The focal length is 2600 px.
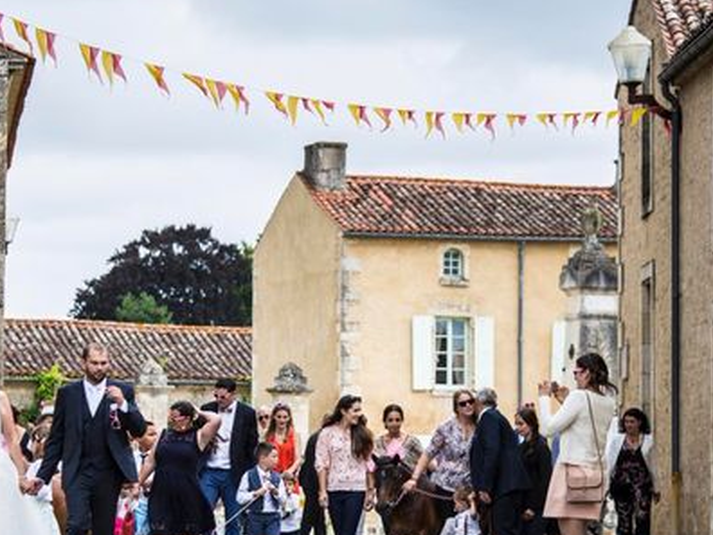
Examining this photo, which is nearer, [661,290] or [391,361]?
[661,290]

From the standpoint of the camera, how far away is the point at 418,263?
207ft

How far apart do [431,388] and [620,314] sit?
91.3ft

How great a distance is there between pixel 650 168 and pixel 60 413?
51.4 ft

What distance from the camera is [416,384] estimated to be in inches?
2448

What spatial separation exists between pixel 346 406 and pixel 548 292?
41.1 m

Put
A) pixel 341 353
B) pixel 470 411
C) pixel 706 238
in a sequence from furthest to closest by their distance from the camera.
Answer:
pixel 341 353 > pixel 706 238 > pixel 470 411

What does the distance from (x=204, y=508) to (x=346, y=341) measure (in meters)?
40.2

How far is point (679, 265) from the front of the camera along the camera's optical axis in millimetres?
30180

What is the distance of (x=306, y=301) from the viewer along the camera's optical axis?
212 feet

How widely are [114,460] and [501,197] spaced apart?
1882 inches

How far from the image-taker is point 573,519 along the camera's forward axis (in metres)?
17.5

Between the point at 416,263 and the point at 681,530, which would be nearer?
the point at 681,530

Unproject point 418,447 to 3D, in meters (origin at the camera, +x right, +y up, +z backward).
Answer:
(0.56, -1.62, -23.37)

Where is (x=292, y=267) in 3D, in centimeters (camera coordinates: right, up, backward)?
(-163, 0, -6611)

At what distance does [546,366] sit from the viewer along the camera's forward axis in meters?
63.0

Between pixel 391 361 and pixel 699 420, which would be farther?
pixel 391 361

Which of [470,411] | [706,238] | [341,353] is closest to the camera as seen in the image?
[470,411]

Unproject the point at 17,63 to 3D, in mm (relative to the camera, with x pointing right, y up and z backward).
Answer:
(-4897, 2936, -37425)

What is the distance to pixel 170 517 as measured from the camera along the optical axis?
2142cm

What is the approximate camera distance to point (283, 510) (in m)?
23.7

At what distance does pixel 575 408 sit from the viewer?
17.5m

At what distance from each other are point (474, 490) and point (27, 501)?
459 centimetres
